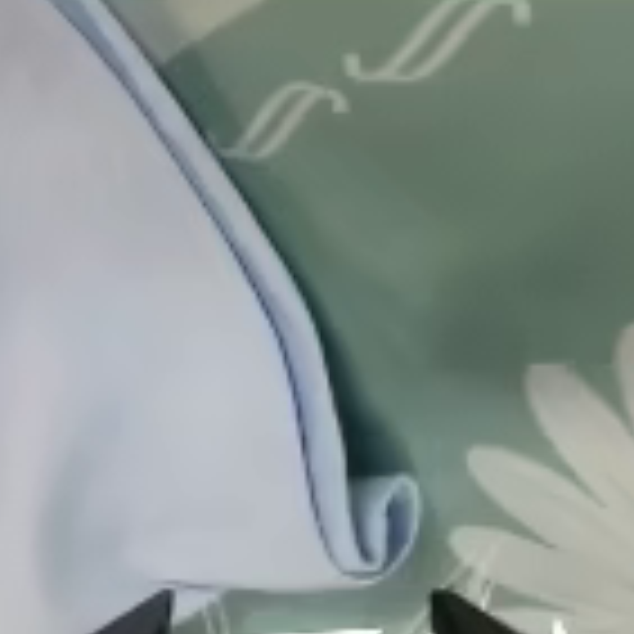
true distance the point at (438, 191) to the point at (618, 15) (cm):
3.9
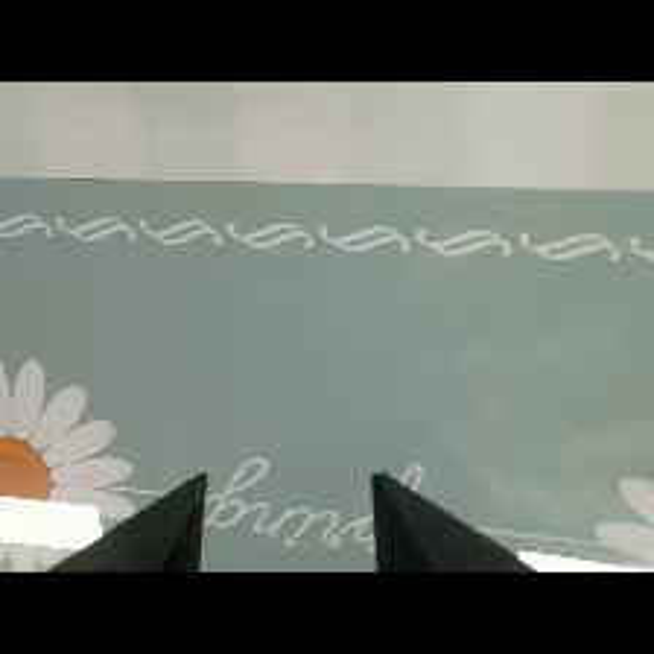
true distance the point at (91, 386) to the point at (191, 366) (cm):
4.9
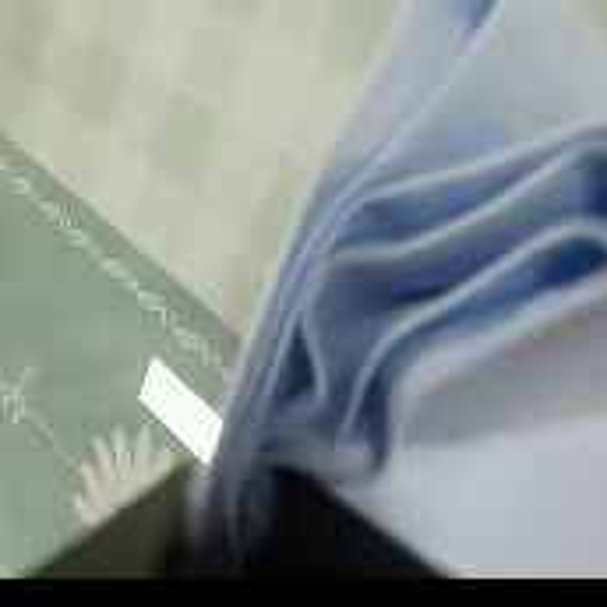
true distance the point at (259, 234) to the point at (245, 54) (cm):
7.7
